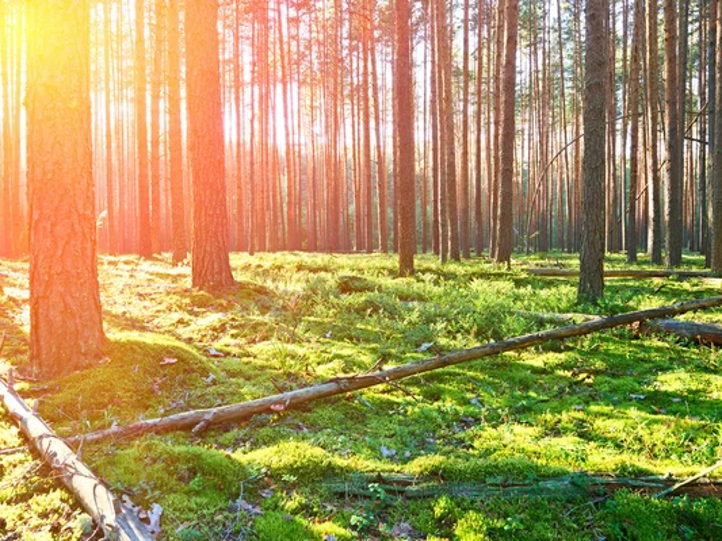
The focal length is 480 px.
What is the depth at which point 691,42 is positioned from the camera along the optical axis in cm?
3040

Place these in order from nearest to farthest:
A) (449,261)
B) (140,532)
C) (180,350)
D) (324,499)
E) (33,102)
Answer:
(140,532)
(324,499)
(33,102)
(180,350)
(449,261)

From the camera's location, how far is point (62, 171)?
445cm

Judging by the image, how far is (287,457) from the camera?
11.1 ft

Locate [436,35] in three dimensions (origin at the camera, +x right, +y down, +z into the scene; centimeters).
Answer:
(297, -923, 1878)

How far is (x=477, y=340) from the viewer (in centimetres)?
663

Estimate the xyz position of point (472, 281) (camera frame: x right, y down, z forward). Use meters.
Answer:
(2.67, 0.28, 11.54)

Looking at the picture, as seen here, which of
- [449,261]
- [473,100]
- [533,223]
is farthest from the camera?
[533,223]

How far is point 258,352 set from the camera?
19.7 feet

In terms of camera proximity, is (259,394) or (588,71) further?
(588,71)

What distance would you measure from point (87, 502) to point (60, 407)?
1676 millimetres

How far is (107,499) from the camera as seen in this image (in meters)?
2.56

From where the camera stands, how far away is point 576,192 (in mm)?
31537

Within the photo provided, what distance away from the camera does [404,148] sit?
39.3 ft

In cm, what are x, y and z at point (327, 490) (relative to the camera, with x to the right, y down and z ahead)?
(-22, 143, 309)

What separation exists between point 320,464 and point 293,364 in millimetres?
2242

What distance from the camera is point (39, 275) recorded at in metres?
4.44

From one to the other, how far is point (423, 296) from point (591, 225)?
3274 millimetres

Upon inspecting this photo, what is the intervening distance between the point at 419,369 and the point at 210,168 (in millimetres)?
5410

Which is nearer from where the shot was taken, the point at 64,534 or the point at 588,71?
the point at 64,534

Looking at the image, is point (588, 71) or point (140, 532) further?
point (588, 71)

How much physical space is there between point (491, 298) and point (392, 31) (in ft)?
82.8

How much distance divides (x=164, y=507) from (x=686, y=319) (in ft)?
24.1
